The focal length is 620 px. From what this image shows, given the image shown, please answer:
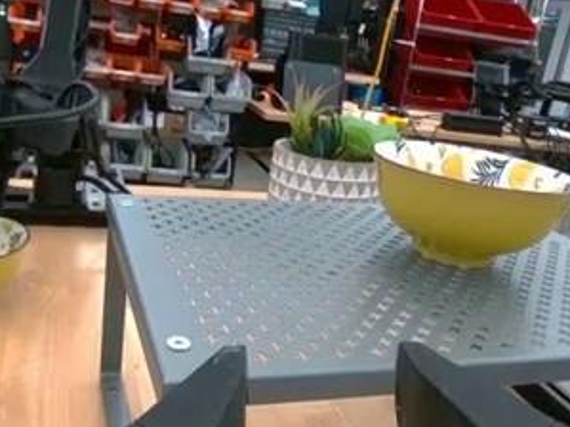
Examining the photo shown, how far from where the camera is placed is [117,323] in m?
0.417

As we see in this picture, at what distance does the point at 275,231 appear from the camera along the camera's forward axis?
362 millimetres

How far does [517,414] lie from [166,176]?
2.462 m

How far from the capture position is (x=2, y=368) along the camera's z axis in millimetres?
415

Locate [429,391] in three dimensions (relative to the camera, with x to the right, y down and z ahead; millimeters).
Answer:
(20, 25, 86)

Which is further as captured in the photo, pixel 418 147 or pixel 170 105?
pixel 170 105

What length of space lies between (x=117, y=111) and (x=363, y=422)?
7.031 ft

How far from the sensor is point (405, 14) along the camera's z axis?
3.570 metres

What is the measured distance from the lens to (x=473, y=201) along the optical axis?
0.325m

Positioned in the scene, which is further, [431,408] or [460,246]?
[460,246]

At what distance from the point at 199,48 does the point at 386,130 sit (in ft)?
5.536

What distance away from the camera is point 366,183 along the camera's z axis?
66.3 cm

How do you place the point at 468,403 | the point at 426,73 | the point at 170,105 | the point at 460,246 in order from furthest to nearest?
the point at 426,73, the point at 170,105, the point at 460,246, the point at 468,403

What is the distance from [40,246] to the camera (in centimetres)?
63.0

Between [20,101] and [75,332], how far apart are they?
0.201 metres

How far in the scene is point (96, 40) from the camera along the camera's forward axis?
221.9 centimetres

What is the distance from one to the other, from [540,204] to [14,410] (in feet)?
1.079

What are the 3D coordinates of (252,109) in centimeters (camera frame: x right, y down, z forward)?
(-14.6, -44.2, 269.7)

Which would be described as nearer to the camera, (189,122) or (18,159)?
(18,159)

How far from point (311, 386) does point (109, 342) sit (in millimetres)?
241

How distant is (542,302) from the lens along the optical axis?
1.048 ft

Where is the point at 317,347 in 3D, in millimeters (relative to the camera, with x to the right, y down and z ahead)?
(12, 53, 239)

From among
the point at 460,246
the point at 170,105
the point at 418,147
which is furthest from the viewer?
the point at 170,105
